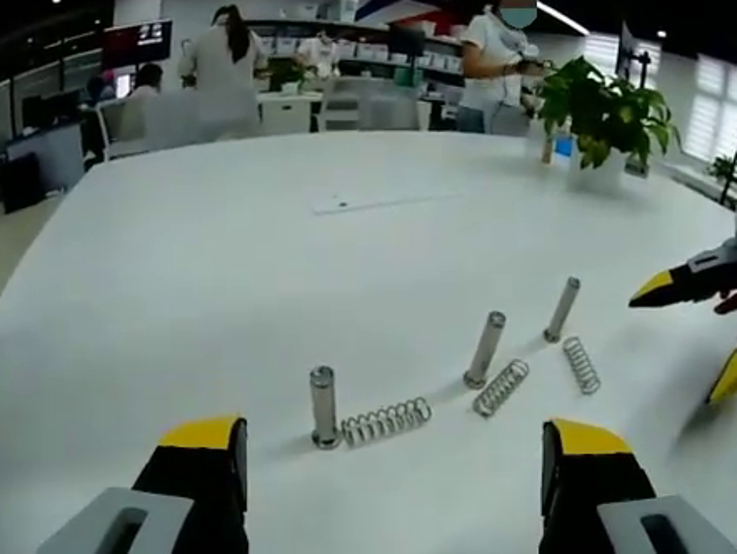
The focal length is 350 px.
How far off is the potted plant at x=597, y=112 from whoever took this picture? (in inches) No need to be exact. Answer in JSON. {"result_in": 24}
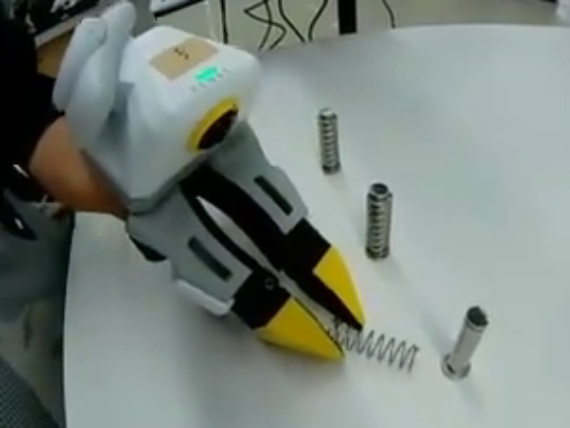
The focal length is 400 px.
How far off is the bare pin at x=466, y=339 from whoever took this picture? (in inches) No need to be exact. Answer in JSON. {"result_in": 7}
